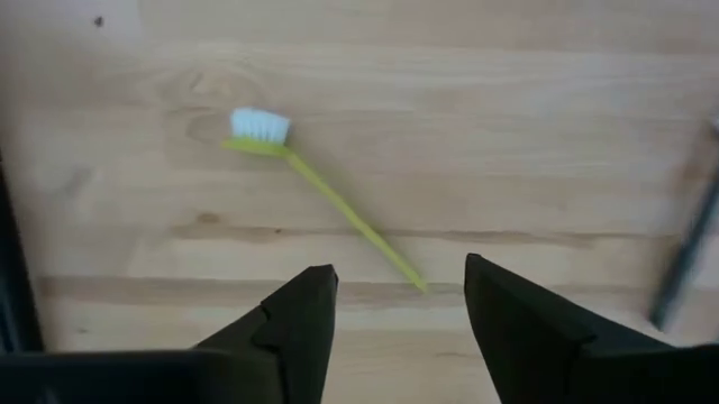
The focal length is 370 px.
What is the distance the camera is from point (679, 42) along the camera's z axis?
0.261 metres

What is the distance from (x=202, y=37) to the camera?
266 millimetres

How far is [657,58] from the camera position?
0.264m

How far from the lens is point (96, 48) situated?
0.883 feet

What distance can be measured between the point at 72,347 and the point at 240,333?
0.391 meters

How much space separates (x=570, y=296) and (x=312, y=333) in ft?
1.030

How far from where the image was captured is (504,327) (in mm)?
80

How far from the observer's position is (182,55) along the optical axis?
0.886 ft

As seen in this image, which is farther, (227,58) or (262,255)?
(262,255)

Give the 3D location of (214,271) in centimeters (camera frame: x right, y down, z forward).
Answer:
(-13.0, 5.7, 31.9)

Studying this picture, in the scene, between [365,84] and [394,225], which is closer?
[365,84]

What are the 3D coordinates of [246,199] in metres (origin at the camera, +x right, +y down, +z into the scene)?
(-0.095, -0.006, 0.300)

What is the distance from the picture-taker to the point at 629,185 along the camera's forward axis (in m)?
0.291

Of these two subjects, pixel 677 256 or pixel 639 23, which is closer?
pixel 639 23

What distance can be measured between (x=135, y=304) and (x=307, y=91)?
0.248 m

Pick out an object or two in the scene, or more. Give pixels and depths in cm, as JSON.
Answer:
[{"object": "yellow brush", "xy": [320, 184], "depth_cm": 29.3}]

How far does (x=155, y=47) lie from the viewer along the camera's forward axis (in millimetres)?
269

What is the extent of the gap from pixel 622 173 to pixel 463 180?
0.418 ft
